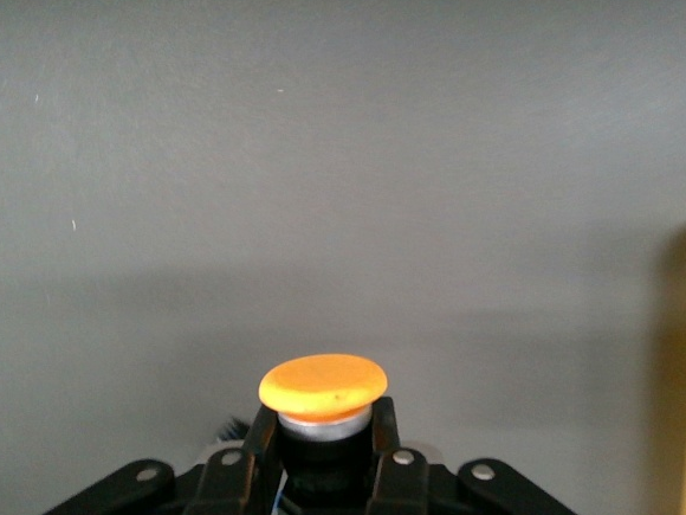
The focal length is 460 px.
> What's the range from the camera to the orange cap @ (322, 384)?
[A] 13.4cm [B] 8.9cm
A
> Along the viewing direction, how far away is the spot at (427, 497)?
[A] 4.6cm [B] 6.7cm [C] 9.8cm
C
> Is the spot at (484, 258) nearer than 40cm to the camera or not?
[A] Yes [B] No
A
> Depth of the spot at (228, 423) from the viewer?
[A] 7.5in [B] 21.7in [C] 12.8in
C
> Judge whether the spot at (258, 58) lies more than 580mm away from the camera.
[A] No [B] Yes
A
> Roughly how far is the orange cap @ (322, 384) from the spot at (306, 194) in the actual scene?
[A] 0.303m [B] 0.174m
B
